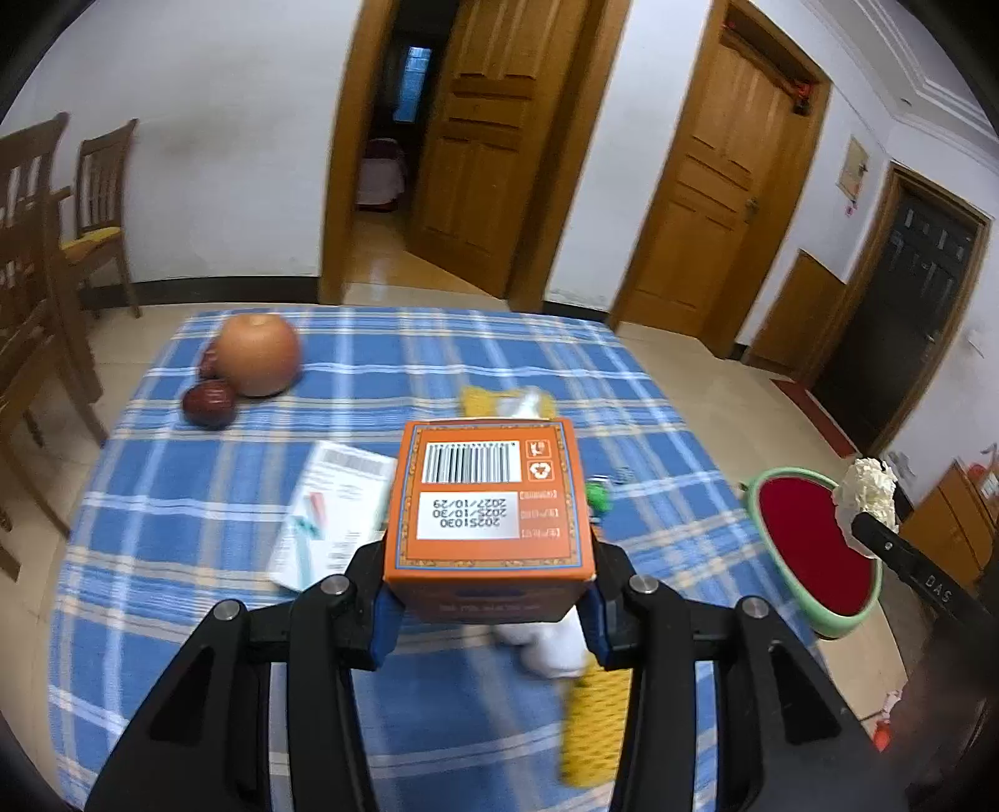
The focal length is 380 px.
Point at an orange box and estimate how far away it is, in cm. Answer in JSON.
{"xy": [487, 539], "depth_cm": 7.9}
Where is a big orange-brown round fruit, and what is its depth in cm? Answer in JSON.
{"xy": [258, 353], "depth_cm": 24.3}
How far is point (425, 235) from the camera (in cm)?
206.1
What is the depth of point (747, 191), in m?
1.576
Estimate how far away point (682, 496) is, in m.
0.294
